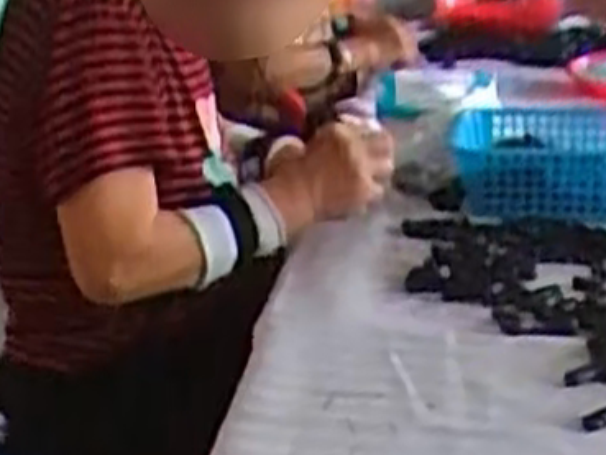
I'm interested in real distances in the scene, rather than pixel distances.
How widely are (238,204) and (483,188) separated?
278mm

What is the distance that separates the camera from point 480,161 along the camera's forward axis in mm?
1283

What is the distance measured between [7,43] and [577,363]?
73.6cm

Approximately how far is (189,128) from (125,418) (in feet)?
1.057

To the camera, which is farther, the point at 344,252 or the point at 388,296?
the point at 344,252

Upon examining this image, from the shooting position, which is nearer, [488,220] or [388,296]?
[388,296]

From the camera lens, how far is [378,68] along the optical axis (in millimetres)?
2088

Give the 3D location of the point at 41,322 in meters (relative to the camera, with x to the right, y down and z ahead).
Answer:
(-0.263, 0.096, 1.216)

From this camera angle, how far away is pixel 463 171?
4.343 ft

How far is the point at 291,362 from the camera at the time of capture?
907mm

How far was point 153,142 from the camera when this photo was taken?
54.61 inches

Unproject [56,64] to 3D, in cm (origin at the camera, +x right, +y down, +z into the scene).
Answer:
(-26.2, -17.3, 128.0)

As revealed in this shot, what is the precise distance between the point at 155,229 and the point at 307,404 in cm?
27.3

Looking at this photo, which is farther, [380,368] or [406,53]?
[406,53]

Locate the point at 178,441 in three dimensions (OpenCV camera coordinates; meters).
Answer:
(-0.131, 0.224, 1.272)

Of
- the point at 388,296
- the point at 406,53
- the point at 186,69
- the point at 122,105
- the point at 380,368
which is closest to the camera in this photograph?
the point at 380,368

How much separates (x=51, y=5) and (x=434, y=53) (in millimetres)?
1063

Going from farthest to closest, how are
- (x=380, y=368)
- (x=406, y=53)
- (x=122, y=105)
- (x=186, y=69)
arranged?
1. (x=406, y=53)
2. (x=122, y=105)
3. (x=186, y=69)
4. (x=380, y=368)

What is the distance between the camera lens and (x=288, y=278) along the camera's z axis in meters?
1.126

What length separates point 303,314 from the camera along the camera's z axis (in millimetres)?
1028

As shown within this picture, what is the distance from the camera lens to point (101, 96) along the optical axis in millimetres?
1311

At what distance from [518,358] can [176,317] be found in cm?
40.3

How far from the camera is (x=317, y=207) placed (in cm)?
120.2
